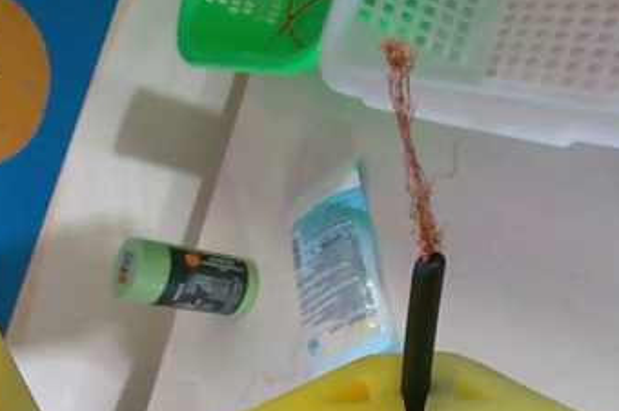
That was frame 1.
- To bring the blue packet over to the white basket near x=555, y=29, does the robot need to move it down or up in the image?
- Up.
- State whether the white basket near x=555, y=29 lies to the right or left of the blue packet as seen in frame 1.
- Right.
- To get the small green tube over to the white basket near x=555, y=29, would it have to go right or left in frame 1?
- Right.
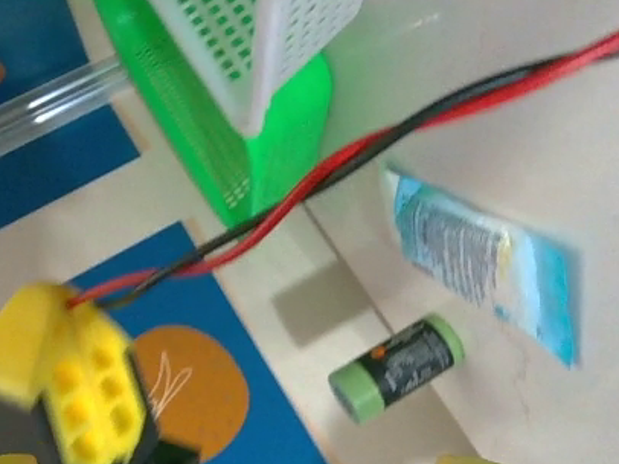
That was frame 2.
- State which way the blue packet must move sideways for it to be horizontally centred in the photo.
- Left.
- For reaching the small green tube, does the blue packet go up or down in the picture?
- Down.
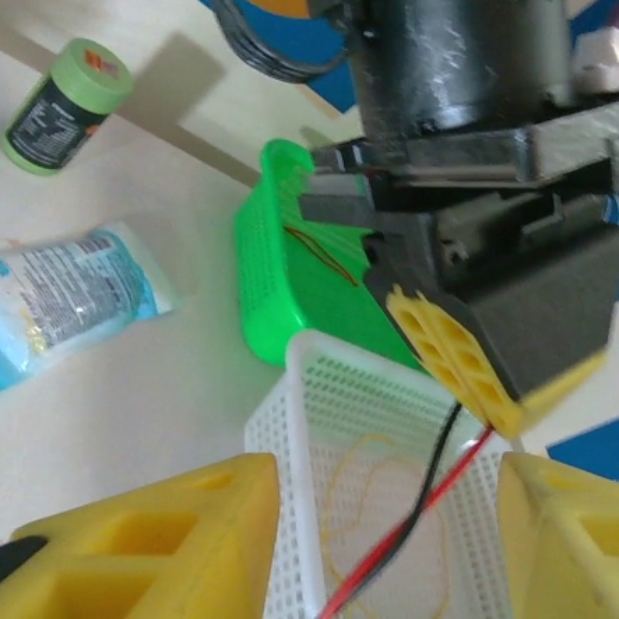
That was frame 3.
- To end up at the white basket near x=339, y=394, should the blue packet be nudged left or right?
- Right.
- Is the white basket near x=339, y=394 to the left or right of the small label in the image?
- Right.
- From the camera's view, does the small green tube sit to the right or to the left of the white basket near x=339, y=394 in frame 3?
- Left.
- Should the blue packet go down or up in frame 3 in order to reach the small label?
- Up.
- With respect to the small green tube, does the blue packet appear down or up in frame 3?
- Down.
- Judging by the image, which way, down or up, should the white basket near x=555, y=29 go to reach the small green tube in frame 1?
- Down.
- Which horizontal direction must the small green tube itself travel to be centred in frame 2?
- Left.
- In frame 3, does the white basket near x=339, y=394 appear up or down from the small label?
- Down.
